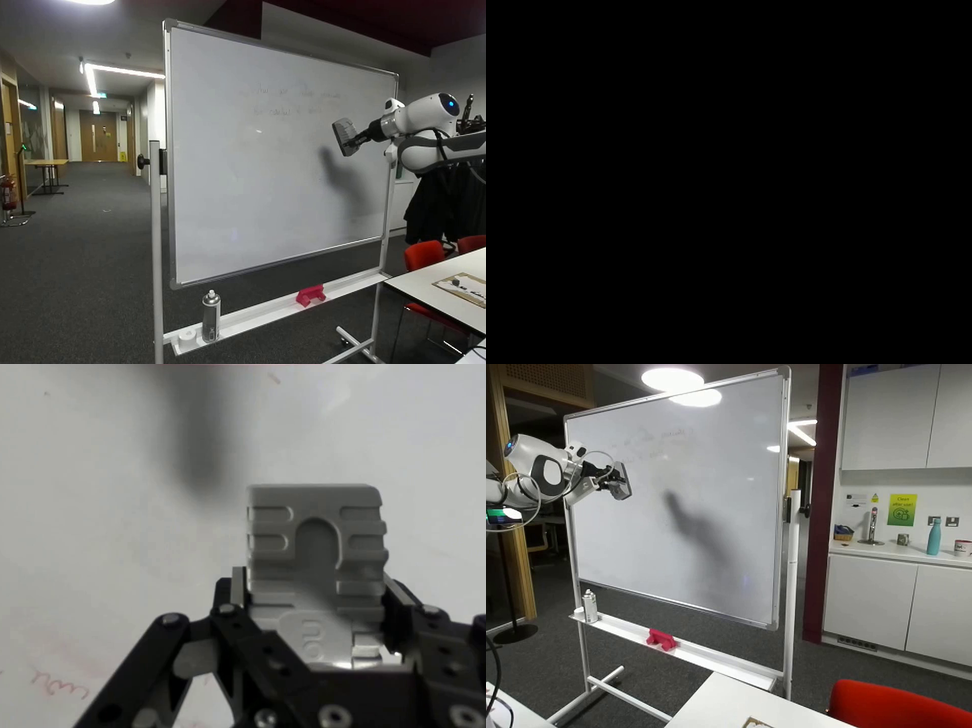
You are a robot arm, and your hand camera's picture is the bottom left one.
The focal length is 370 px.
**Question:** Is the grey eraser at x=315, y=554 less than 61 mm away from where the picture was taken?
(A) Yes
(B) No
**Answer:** B

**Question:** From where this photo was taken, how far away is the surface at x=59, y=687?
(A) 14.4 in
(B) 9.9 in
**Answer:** A

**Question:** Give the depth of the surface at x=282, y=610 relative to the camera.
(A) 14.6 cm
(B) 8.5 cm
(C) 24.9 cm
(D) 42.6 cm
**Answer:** A

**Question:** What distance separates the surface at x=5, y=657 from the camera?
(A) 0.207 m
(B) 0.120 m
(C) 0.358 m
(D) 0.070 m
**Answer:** C

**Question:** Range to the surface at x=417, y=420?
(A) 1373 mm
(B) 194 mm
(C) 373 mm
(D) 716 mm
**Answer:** C

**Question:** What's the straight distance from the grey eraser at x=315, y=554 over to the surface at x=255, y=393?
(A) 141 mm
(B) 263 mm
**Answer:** B

